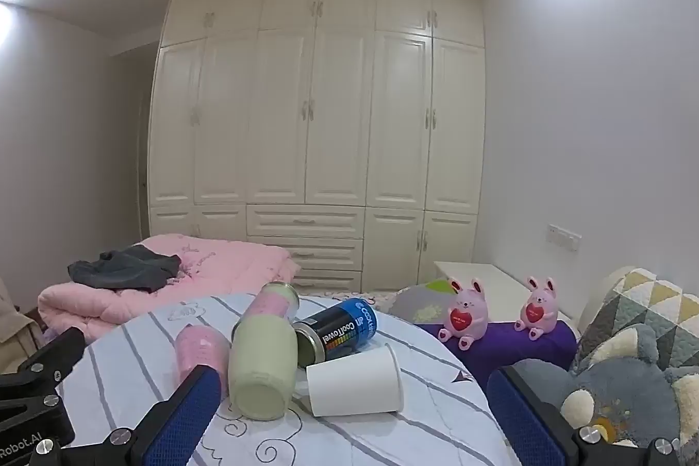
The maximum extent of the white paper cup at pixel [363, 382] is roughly 0.085 m.
